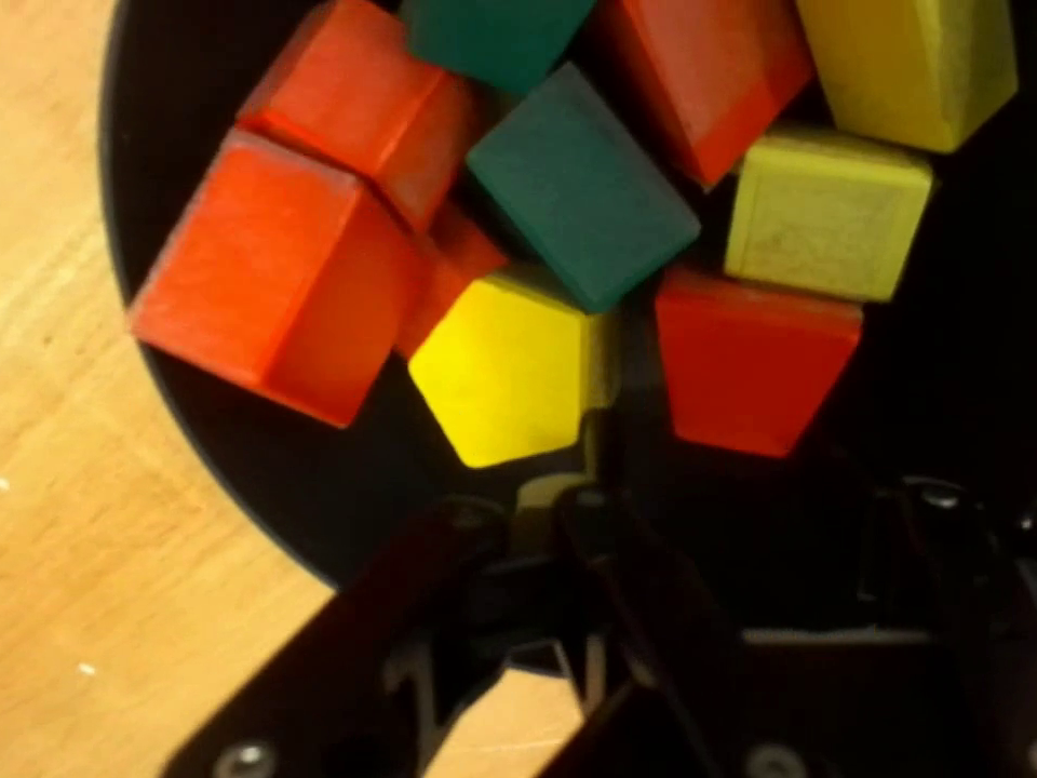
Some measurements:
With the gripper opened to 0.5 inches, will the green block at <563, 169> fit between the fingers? No
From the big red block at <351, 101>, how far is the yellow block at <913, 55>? Approx. 3.6 inches
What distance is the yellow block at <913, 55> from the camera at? Approx. 5.1 inches
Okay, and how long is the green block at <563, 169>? Approx. 1.5 inches
